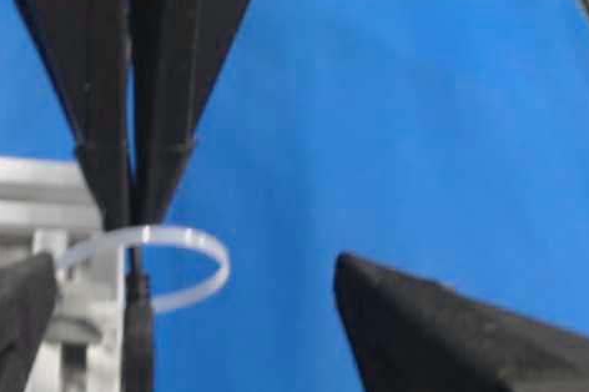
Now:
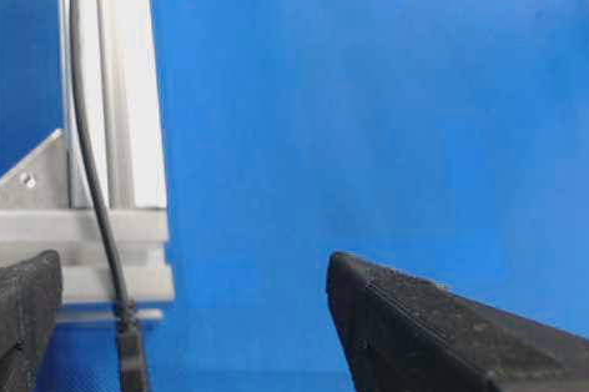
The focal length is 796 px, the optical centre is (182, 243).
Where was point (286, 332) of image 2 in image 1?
out of view
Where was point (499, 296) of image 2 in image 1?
out of view
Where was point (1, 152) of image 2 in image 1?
out of view
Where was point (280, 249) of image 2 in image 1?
out of view
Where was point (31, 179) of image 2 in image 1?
out of view
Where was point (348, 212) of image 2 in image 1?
out of view
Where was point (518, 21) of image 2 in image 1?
out of view
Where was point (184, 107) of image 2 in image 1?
out of view
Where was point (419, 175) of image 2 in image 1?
out of view
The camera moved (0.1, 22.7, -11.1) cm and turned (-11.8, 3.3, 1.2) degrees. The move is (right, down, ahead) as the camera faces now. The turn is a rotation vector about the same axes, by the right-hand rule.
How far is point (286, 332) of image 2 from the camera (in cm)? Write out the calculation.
In image 1: out of view, so can't triangulate
Estimated depth ≈ 25.2 cm
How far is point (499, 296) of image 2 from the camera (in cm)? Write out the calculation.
In image 1: out of view, so can't triangulate
Estimated depth ≈ 27.3 cm
